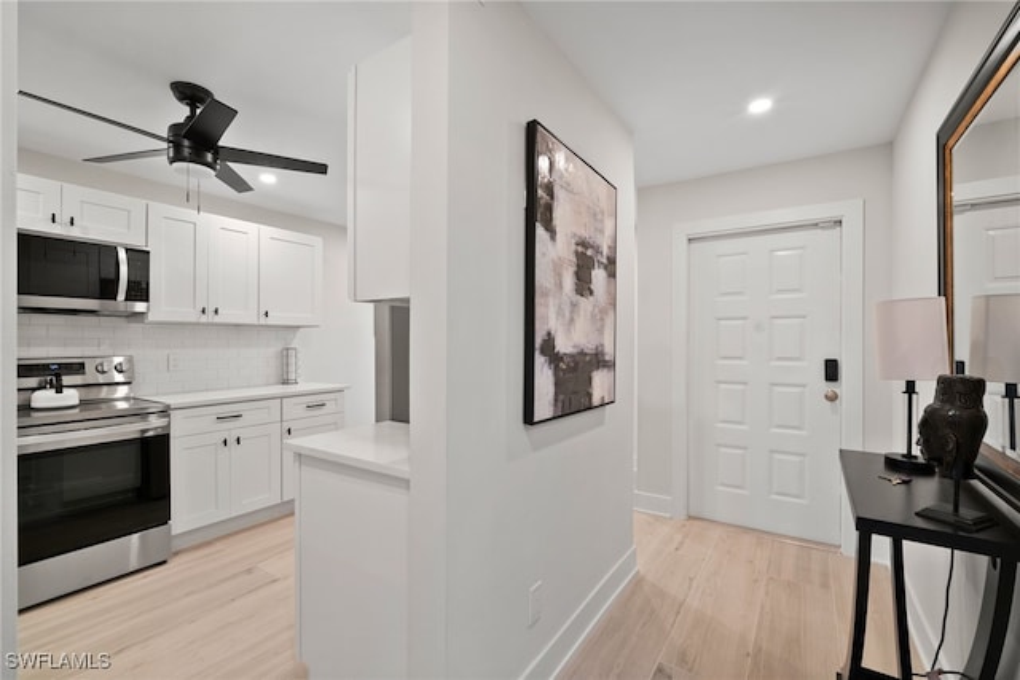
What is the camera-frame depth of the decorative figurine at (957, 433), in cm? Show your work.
Edge pixels: (975, 376), (942, 476)
True size across the view ≈ 26.0 cm
Size in pixels = sqrt((975 - 942)^2 + (476 - 376)^2) = 105 px
Focal length ≈ 490 px
Depth = focal length * true size / size in pixels = 490 * 26.0 / 105 = 121.3 cm
